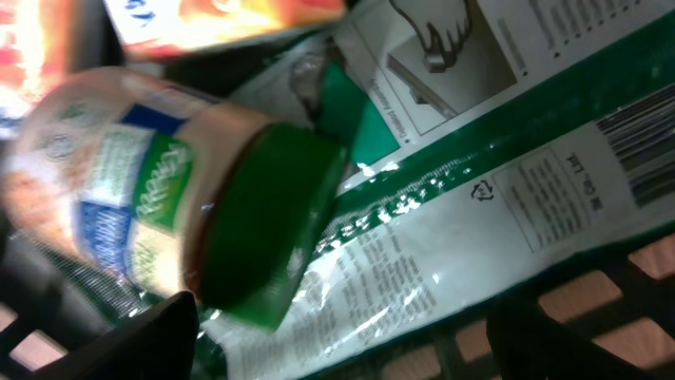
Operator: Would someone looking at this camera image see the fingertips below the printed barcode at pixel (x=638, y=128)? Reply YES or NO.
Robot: YES
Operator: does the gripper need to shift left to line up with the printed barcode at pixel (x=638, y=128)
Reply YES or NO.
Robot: NO
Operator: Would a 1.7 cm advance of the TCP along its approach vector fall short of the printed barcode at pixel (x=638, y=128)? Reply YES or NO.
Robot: YES
